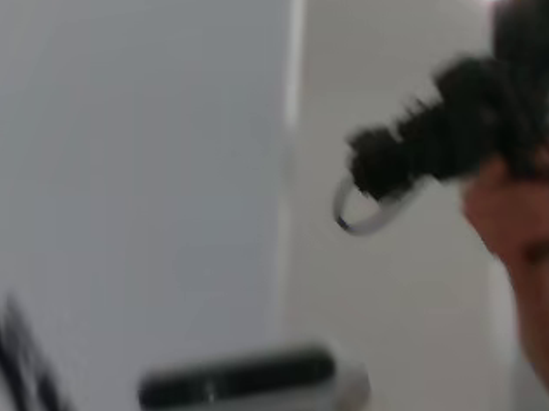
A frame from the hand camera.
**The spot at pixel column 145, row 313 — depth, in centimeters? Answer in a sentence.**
The range from the camera to the spot at pixel column 145, row 313 is 78.3 cm.

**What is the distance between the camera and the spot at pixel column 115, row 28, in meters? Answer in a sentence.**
The camera sees the spot at pixel column 115, row 28 at a depth of 0.855 m.

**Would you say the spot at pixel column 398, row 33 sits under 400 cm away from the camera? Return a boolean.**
True

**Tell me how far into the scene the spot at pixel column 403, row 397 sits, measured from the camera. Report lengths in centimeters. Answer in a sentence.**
The estimated depth of the spot at pixel column 403, row 397 from the camera is 151.7 cm.

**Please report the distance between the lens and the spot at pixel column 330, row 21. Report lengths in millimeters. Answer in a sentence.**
Measured from the camera, the spot at pixel column 330, row 21 is 1794 mm away.

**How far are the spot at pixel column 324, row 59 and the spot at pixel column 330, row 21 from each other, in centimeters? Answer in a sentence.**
The spot at pixel column 324, row 59 and the spot at pixel column 330, row 21 are 7.2 cm apart.

